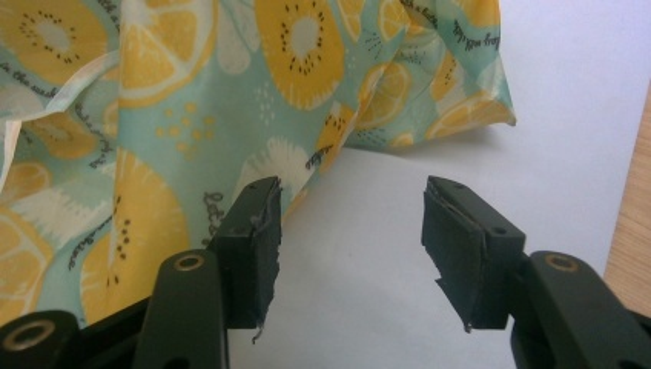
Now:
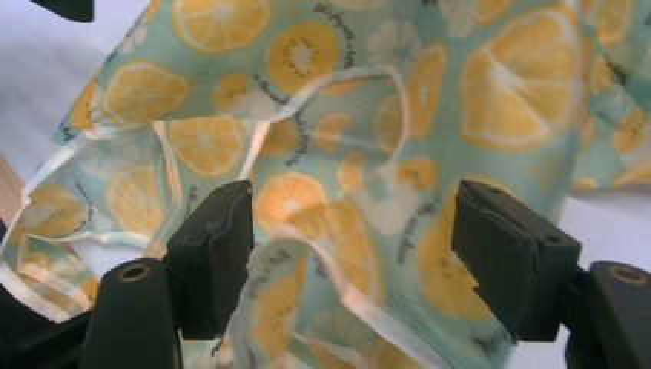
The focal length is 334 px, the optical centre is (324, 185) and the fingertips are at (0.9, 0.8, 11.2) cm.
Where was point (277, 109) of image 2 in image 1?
[43, 104]
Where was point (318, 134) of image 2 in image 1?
[109, 127]
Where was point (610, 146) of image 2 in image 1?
[428, 96]
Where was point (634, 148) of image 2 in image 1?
[447, 94]
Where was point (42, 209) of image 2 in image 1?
out of view
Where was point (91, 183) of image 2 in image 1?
out of view
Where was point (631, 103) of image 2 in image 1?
[440, 47]
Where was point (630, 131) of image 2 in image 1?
[444, 77]
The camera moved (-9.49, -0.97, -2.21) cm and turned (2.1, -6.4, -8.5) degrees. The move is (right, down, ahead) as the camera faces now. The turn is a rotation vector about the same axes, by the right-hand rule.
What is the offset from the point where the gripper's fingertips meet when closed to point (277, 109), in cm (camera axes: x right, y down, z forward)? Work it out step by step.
Match in image 1: (43, 104)
Lens distortion: small
Without the rotation = (43, 104) rotated by (-2.1, 6.4, 8.5) degrees = (116, 88)
Disparity in x = 116 - 277 = -161 px
Pixels from centre = 116 - 324 = -208 px
Depth = (focal length · move right - pixels from centre · move ahead) / disparity = (334 · (-9.49) - (-208) · (-2.21)) / (-161) = (-3169.66 - 459.68) / (-161) = -3629.34 / (-161) = 22.5 cm
Right of the camera = (x - centre x) · depth / focal length = (277 - 324) · 22.5 / 334 = -3.2 cm
Down from the camera = (y - centre y) · depth / focal length = (109 - 185) · 22.5 / 334 = -5.1 cm
Offset = (right, down, depth) - fingertips = (-3.2, -5.1, 22.5) - (0.9, 0.8, 11.2) = (-4.1, -5.9, 11.3) cm
Would closing now pinch that exact spot? no
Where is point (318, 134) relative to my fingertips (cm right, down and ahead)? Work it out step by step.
Match in image 1: (109, 127)
Lens distortion: small
Without the rotation = (109, 127) rotated by (-2.1, 6.4, 8.5) degrees = (169, 116)
Disparity in x = 169 - 318 = -149 px
Pixels from centre = 169 - 324 = -155 px
Depth = (focal length · move right - pixels from centre · move ahead) / disparity = (334 · (-9.49) - (-155) · (-2.21)) / (-149) = (-3169.66 - 342.55) / (-149) = -3512.21 / (-149) = 23.6 cm
Right of the camera = (x - centre x) · depth / focal length = (318 - 324) · 23.6 / 334 = -0.4 cm
Down from the camera = (y - centre y) · depth / focal length = (134 - 185) · 23.6 / 334 = -3.6 cm
Offset = (right, down, depth) - fingertips = (-0.4, -3.6, 23.6) - (0.9, 0.8, 11.2) = (-1.3, -4.4, 12.4) cm
Would closing now pinch that exact spot? no
